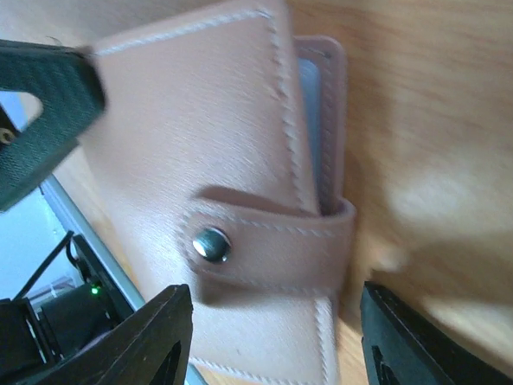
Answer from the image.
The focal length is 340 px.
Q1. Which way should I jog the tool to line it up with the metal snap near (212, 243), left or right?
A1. The answer is left.

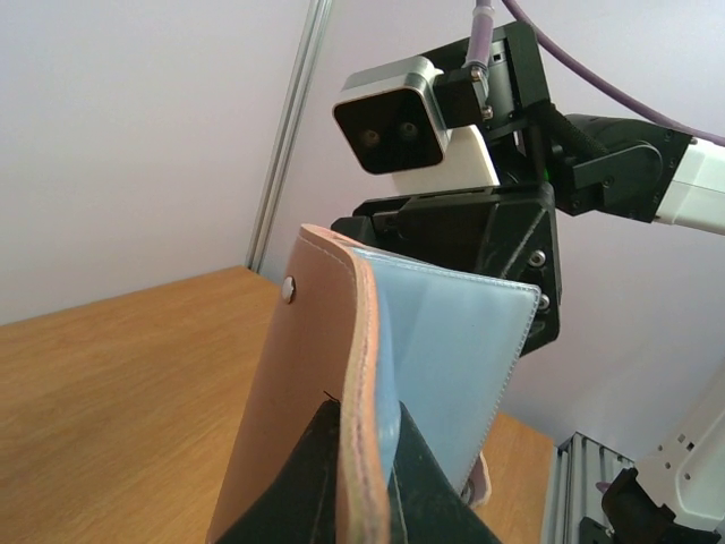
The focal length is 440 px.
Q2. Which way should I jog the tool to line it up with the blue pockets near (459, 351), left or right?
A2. The answer is right.

